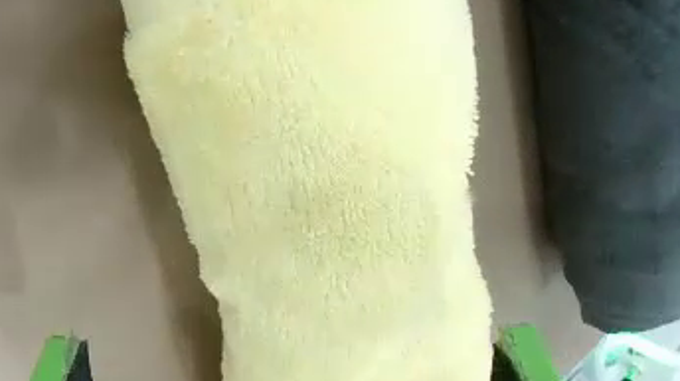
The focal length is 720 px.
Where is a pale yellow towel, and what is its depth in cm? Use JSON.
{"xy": [313, 178], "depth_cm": 14.9}
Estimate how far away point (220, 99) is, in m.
0.146
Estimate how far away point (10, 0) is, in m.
0.162
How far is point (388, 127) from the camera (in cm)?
14.6
